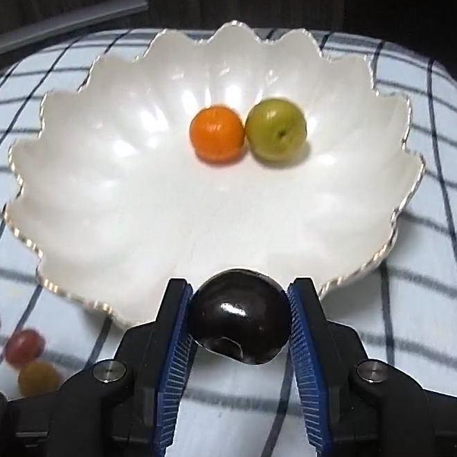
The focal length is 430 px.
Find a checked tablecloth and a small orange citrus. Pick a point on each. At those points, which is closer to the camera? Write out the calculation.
Checked tablecloth: pixel (453, 224), depth ~ 28.5 cm
Small orange citrus: pixel (217, 132), depth ~ 32.1 cm
Depths: 28.5 < 32.1
Closer to the camera: checked tablecloth
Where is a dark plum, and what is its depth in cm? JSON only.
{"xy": [239, 314], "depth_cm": 10.7}
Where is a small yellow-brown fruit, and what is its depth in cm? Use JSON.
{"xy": [37, 378], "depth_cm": 21.0}
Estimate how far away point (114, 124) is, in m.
0.35
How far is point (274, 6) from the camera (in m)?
0.83
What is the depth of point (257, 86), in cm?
37.2
